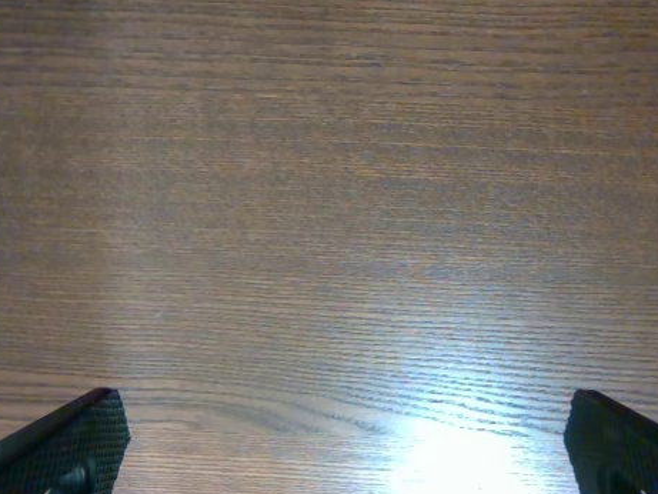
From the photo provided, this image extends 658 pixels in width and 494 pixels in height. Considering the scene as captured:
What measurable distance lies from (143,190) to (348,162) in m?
0.099

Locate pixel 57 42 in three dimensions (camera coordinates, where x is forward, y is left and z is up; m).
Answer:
(0.210, 0.122, 0.093)

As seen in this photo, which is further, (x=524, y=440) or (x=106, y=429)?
(x=524, y=440)

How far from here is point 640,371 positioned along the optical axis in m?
0.235

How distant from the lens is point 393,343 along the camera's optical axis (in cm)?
23.6

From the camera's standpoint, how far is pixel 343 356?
0.782ft

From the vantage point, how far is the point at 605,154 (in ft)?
0.697

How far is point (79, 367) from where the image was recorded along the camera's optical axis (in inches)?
9.62

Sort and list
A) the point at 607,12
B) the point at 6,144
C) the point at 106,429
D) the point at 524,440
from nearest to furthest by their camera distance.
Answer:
1. the point at 106,429
2. the point at 607,12
3. the point at 6,144
4. the point at 524,440

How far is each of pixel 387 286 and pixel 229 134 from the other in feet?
0.344

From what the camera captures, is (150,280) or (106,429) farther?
(150,280)

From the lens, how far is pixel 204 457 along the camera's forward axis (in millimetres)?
253

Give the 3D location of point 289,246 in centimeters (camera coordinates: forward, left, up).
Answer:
(22.7, 1.9, 0.0)

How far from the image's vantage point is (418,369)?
0.238 metres

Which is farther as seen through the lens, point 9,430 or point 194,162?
point 9,430

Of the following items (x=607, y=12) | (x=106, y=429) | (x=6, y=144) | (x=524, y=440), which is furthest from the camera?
(x=524, y=440)

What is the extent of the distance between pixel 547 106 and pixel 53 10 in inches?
8.94

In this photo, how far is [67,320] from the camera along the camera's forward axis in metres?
0.239

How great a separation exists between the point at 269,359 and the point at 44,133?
0.152m

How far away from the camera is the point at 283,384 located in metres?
0.243

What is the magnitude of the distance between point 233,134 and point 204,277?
7.1 centimetres

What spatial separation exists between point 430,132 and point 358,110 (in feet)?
0.113

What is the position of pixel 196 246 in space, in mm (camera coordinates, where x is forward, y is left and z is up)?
(228, 65, 0)
